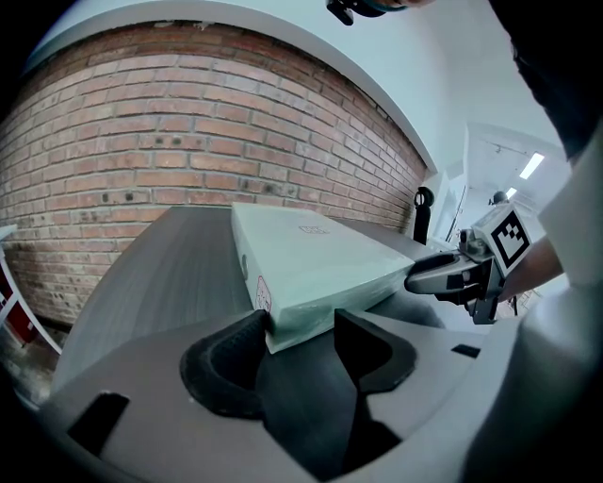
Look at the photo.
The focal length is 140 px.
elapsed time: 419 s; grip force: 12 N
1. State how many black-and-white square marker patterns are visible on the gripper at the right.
One marker
2. depth check: point <292, 151> vs the spot @ <311, 259>, which is farther
Point <292, 151>.
3. Give the 3D distance separating point <338, 263> and the spot @ <311, 259>. Use m.
Around 0.03 m.
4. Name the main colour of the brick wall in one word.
Red
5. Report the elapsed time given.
The elapsed time is 419 s.
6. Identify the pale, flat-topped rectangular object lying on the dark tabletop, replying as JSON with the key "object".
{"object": "box"}
